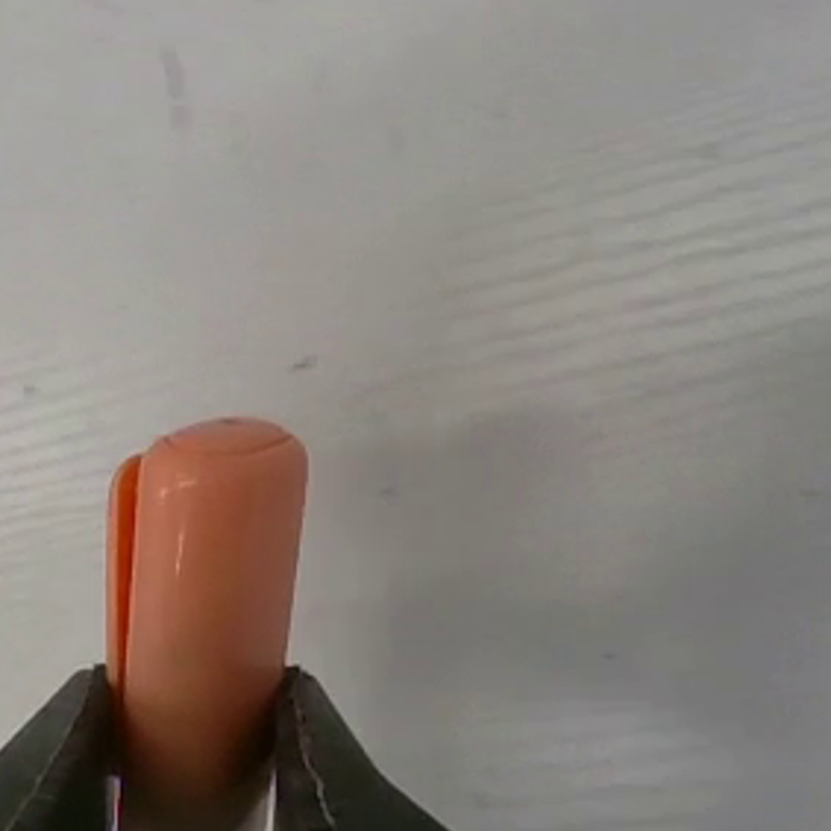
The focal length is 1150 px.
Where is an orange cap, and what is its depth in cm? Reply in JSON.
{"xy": [209, 506], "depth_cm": 11.9}
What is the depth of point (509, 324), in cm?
18.8
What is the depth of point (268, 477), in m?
0.12
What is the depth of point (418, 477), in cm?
20.0
